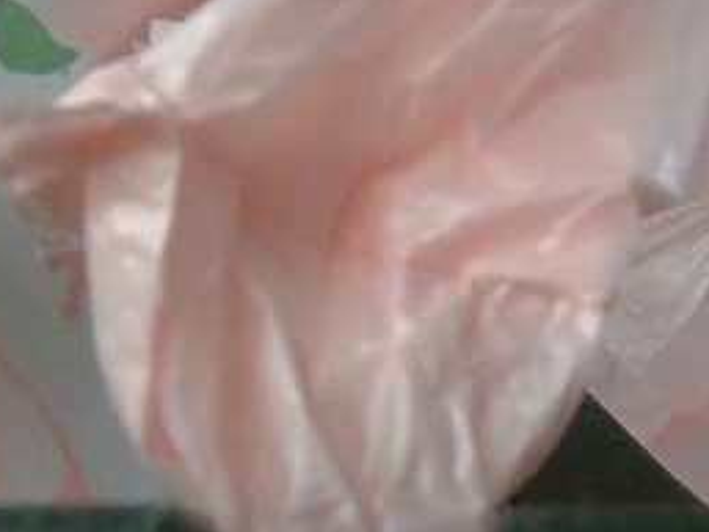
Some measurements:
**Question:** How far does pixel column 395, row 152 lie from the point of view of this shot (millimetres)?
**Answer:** 87 millimetres.

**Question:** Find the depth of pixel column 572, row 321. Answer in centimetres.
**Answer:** 7.9 centimetres.

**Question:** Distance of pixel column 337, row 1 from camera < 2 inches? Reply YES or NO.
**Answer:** NO.

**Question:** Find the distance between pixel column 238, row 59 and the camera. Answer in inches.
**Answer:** 3.3 inches.

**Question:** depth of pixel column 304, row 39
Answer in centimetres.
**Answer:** 8.5 centimetres.

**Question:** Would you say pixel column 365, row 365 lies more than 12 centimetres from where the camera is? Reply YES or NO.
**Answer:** NO.

